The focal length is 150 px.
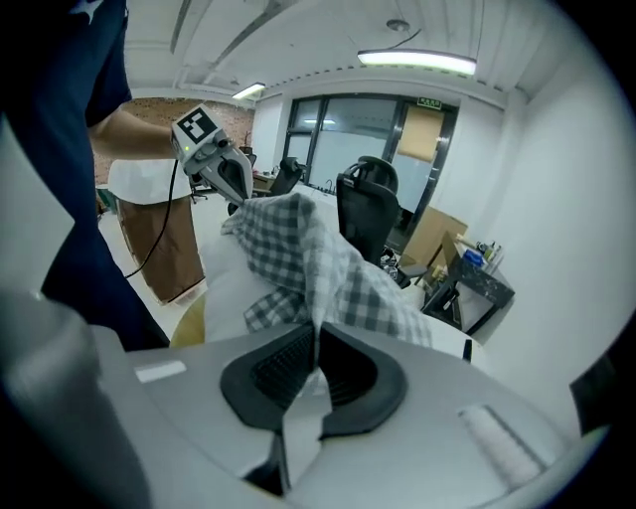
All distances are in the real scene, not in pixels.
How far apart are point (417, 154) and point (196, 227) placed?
3641 mm

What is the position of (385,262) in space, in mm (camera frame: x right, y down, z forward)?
(442, 88, 956)

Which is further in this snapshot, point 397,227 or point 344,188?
point 397,227

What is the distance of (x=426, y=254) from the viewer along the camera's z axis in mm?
1931

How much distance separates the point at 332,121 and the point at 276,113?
1515 millimetres

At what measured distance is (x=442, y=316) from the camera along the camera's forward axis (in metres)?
0.945

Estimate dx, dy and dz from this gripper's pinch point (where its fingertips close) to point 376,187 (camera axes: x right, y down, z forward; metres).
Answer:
(0.233, -0.300, 0.442)

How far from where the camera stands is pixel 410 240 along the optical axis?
2.062 metres

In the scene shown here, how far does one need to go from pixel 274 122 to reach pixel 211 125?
163.67 inches

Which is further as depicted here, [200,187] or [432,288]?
[200,187]

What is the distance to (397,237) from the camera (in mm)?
2566

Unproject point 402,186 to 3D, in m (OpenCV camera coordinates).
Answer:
(1.405, -1.062, 2.217)

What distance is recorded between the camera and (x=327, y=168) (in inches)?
116.09

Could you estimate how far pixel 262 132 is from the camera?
329.5 cm

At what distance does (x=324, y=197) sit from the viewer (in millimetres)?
2706

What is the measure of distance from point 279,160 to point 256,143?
1.006 metres

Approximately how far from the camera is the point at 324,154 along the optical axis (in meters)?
2.894

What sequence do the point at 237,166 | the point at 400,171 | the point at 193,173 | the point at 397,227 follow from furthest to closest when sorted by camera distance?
the point at 397,227, the point at 400,171, the point at 237,166, the point at 193,173

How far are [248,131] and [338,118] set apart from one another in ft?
9.040

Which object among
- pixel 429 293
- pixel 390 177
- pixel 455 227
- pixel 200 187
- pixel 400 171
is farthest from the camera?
pixel 200 187

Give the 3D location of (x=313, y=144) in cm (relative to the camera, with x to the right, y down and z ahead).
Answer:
(-12.2, -232.6, 292.7)

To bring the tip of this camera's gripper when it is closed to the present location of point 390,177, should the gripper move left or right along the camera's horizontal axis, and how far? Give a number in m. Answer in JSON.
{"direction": "right", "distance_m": 0.314}

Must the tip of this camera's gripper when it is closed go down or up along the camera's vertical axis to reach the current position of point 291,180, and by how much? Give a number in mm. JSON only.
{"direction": "up", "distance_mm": 802}

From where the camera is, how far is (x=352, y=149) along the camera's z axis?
2.513m

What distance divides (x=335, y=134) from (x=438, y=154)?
6.459 ft

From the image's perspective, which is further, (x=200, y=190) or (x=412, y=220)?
(x=200, y=190)

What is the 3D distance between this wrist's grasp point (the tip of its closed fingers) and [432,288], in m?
1.773
